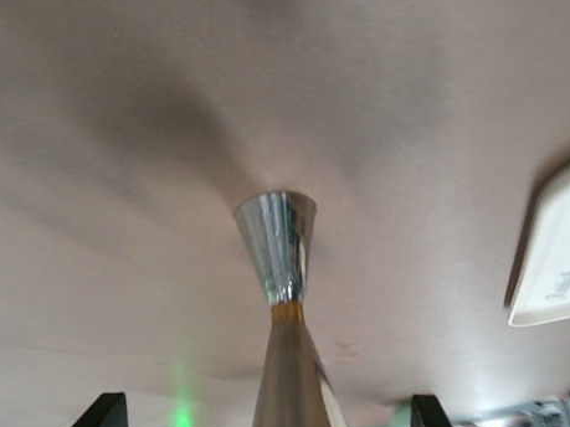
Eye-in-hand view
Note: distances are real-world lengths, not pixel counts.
* **the spot at (x=399, y=111) / the spot at (x=460, y=125) distance:** 3 cm
* **camera proximity the spot at (x=460, y=125) vs the spot at (x=426, y=334):** The spot at (x=460, y=125)
* **deeper of the spot at (x=347, y=222) and the spot at (x=4, y=11):** The spot at (x=347, y=222)
* **distance camera to the spot at (x=554, y=143):** 21 cm
* **camera distance difference the spot at (x=20, y=370) vs the spot at (x=399, y=111):** 25 cm
* **Euclidean distance the spot at (x=554, y=143) to the spot at (x=20, y=370):** 45 cm
